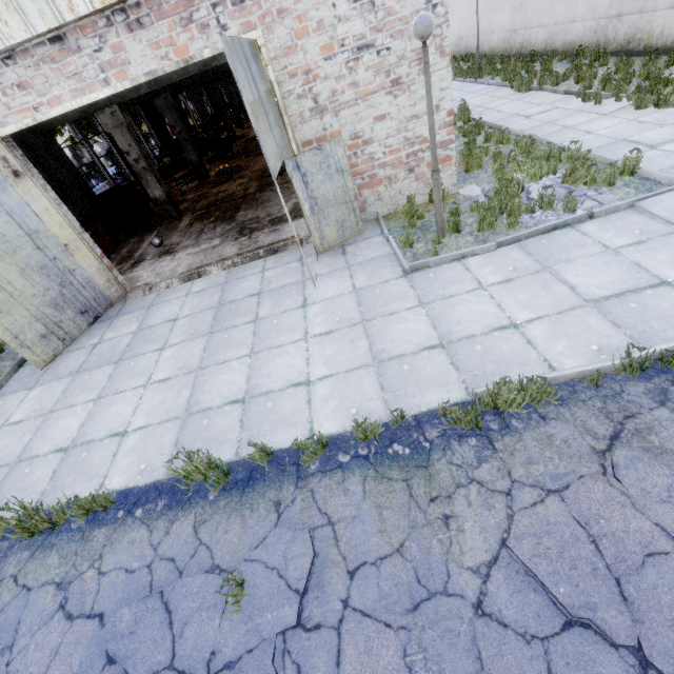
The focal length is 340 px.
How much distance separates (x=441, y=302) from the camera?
17.8ft

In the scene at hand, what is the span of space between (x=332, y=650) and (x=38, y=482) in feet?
16.1

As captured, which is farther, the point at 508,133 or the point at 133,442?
the point at 508,133

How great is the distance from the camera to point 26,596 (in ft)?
12.1

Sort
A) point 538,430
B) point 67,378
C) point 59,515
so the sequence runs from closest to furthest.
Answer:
point 538,430, point 59,515, point 67,378

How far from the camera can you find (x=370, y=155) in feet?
25.2

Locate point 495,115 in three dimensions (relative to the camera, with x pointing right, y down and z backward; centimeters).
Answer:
(584, -817, -1241)

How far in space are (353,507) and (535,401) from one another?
224cm

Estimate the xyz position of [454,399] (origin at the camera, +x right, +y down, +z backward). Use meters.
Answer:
(1.41, 0.75, -4.04)

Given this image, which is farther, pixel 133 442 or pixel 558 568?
pixel 133 442

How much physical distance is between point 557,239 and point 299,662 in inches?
264

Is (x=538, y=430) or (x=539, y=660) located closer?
(x=539, y=660)

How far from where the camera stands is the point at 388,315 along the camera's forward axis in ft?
18.3

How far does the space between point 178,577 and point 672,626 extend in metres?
4.05

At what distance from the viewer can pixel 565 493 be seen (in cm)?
302

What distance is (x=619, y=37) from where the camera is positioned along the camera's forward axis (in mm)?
13438

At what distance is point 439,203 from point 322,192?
2.33 metres

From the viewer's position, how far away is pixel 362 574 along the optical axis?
299 centimetres

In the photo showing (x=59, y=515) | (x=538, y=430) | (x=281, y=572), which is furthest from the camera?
(x=59, y=515)

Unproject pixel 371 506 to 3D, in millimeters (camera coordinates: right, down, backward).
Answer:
(346, 1706, -3402)

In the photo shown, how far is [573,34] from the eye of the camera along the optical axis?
1555 cm

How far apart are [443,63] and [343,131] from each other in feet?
7.57

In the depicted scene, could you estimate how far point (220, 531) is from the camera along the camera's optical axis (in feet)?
12.0
